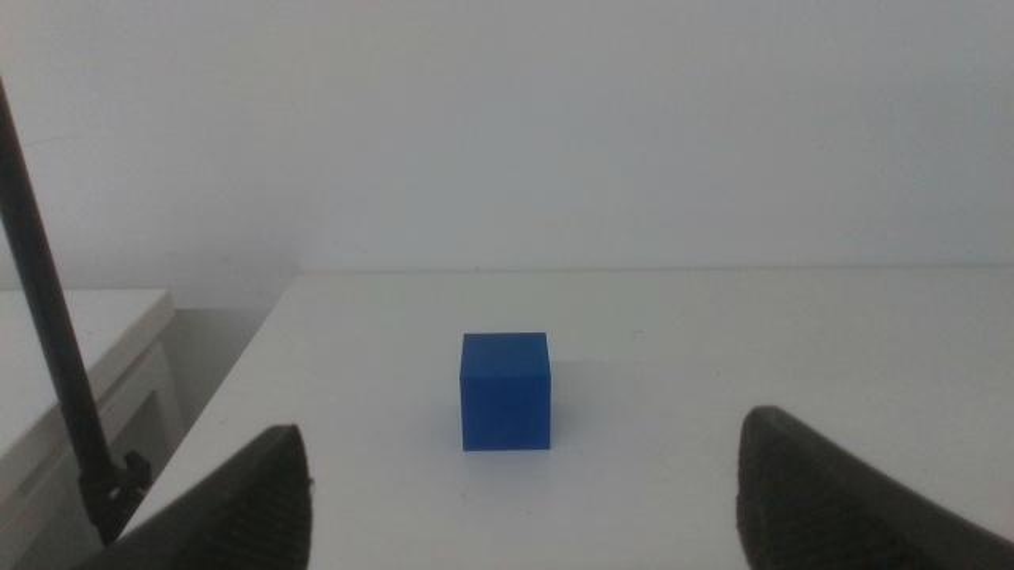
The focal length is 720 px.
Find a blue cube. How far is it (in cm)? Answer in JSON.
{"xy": [506, 390], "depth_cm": 40.2}
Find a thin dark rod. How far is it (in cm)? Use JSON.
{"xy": [57, 317], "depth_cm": 42.8}
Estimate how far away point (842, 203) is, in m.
0.626
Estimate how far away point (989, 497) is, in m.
0.374
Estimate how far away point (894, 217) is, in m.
0.631
